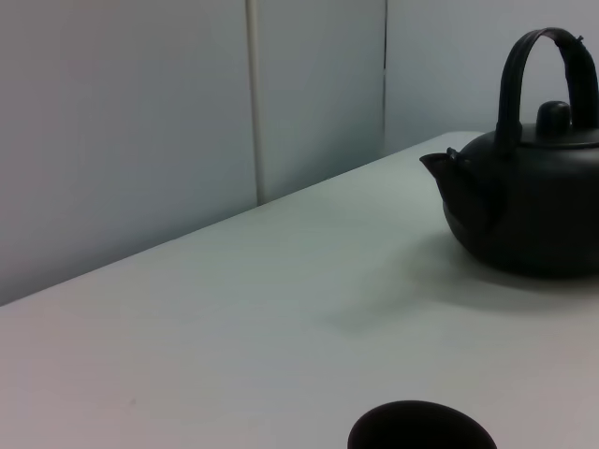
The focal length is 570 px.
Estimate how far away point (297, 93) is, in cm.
62.6
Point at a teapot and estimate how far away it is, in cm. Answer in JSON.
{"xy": [518, 191], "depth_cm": 35.0}
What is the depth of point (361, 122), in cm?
80.5
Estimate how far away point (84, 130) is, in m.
0.401
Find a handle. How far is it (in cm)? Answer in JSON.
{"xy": [581, 74], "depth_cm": 39.9}
